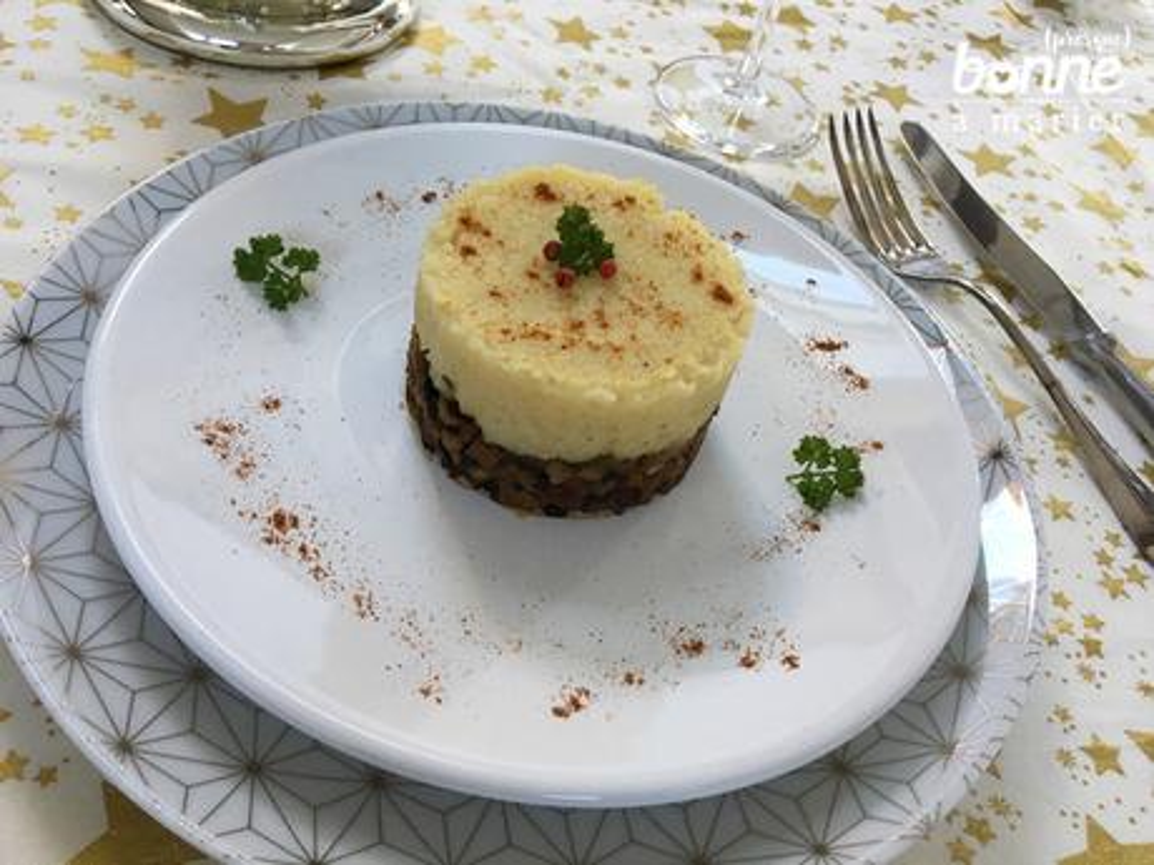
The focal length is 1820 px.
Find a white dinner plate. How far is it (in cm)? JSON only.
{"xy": [482, 575], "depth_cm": 52.7}
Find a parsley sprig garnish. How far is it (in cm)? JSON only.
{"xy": [277, 269], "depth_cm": 57.3}
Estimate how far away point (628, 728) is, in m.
0.490
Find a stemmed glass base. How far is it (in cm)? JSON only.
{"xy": [736, 109], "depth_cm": 73.0}
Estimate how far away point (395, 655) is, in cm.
49.6
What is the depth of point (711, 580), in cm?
53.8
